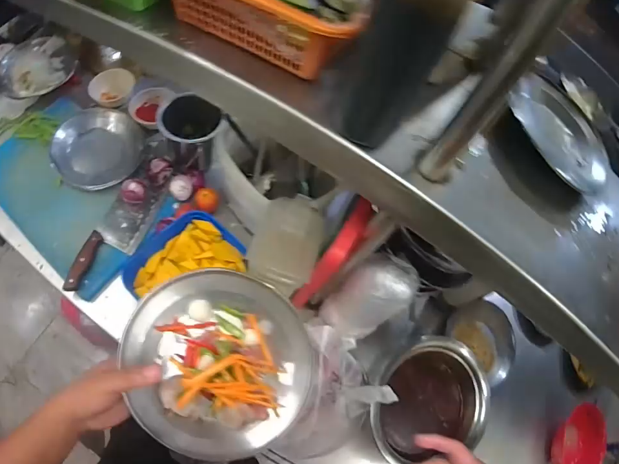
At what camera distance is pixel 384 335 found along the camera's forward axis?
0.791m

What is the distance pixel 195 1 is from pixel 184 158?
474 millimetres

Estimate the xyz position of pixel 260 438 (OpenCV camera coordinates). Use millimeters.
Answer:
(-45, 219, 379)

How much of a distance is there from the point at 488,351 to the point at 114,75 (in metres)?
1.079

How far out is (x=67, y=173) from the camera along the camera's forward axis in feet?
2.219

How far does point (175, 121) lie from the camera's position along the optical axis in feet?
2.564

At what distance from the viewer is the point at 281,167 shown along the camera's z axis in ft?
2.477

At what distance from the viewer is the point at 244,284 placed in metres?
0.421

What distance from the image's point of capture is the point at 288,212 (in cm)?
58.8

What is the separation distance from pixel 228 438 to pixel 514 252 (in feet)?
1.141

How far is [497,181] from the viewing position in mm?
399

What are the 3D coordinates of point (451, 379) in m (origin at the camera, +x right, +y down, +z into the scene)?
(0.302, 0.299, 0.744)

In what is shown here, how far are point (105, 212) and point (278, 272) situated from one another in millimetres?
390

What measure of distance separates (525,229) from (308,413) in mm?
427

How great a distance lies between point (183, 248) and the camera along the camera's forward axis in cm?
69.6

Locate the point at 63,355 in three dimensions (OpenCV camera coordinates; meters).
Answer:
(-0.967, 0.510, 1.318)

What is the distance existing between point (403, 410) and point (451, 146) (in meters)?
0.551

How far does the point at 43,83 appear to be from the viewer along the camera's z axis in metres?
0.743
